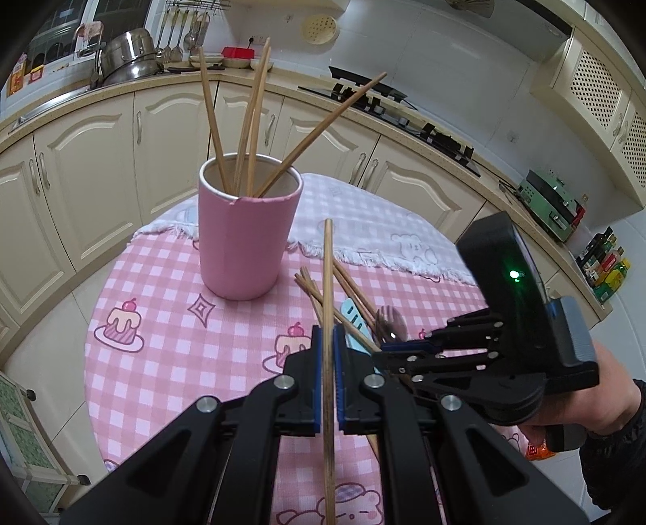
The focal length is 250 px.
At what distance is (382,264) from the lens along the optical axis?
31.8 centimetres

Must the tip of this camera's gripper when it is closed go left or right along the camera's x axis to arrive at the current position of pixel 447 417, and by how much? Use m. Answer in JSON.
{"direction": "right", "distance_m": 0.037}

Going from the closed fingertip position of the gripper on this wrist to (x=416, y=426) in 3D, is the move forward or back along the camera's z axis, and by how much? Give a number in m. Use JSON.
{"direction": "back", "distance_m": 0.075}

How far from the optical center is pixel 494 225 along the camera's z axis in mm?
90

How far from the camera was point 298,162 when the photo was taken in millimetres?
912

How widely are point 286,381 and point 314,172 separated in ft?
3.02

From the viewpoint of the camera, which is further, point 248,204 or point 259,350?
point 259,350

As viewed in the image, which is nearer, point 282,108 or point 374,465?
point 374,465

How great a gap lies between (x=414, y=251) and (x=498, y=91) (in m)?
1.18

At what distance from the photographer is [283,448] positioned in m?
0.14

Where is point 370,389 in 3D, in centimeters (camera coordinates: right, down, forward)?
(1.5, 3.8, 7.3)

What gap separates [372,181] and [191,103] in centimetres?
86.4

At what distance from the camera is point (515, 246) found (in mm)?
81

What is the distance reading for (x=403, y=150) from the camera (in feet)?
2.31

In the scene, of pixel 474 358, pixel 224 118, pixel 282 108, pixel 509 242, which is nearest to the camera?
pixel 509 242

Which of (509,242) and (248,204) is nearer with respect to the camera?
(509,242)

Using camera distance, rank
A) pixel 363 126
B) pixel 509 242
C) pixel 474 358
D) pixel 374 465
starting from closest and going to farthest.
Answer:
pixel 509 242
pixel 474 358
pixel 374 465
pixel 363 126

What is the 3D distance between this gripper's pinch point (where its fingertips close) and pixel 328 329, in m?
0.01

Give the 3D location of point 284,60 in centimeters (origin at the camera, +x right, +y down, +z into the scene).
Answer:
(-25.7, -132.6, 113.8)

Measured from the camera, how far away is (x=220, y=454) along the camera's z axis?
5.5 cm

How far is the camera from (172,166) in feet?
3.09

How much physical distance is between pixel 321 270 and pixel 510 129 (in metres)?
1.29

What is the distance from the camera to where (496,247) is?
8.7cm

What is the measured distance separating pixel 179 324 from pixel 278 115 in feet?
3.01

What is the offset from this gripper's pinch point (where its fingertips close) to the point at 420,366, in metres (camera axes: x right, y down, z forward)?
(0.066, 0.032, 0.024)

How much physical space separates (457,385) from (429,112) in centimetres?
133.9

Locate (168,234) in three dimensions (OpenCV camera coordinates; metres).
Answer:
(-0.178, -0.041, 0.239)
